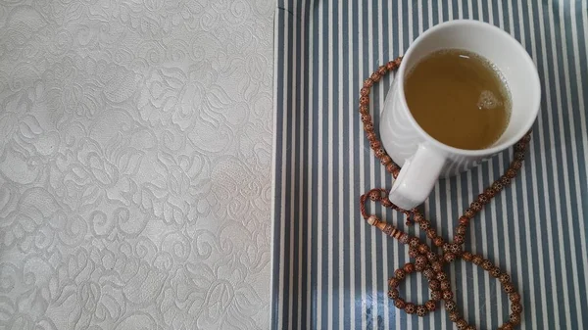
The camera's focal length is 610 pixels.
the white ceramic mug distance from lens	0.333 metres.
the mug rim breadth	0.080 metres.
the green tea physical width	0.068 metres.
